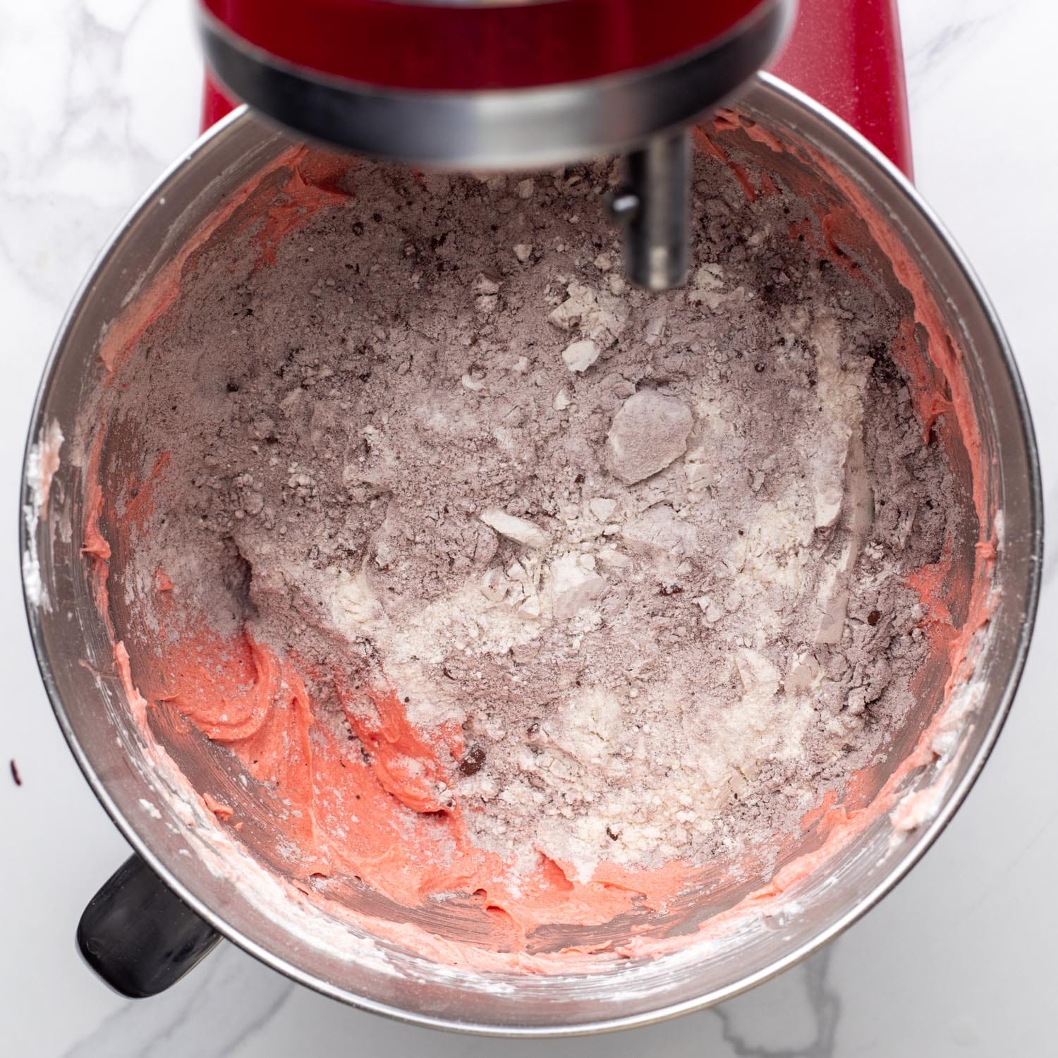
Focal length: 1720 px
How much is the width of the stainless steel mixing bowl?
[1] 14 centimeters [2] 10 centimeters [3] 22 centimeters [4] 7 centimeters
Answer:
3
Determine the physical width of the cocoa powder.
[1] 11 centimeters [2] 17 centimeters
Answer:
2
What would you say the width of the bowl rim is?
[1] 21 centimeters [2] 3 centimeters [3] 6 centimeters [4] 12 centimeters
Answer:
1
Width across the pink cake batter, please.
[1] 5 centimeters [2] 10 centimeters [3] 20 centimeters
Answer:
3
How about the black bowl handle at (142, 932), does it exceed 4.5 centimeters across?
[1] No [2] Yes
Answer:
1
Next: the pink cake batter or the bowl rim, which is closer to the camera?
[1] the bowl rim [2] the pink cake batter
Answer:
1
